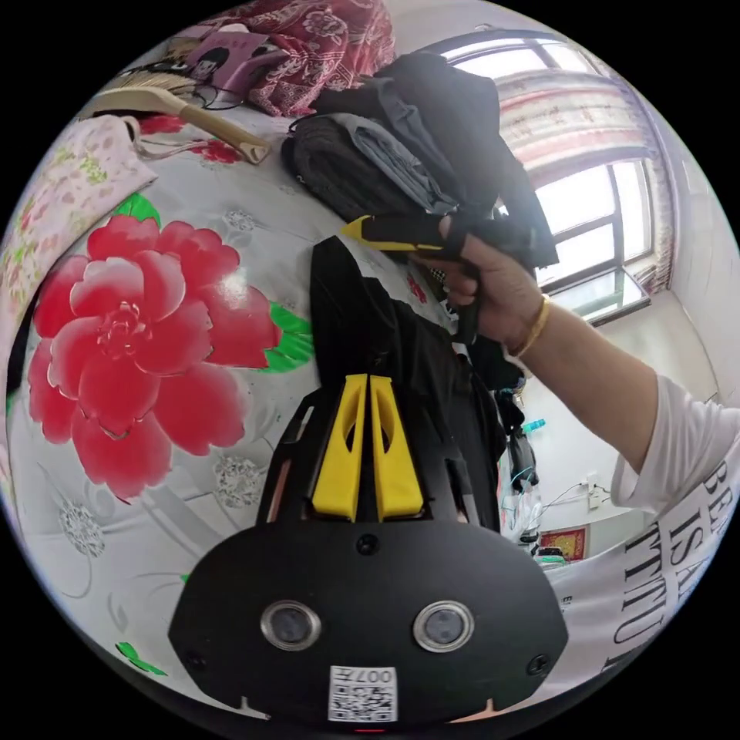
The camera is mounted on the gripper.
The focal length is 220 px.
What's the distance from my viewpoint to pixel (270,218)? 20.6 centimetres
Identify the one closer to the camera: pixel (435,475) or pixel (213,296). pixel (435,475)
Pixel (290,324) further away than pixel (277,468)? yes
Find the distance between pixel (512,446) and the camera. 87.5 centimetres
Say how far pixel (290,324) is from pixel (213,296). 7.5 centimetres
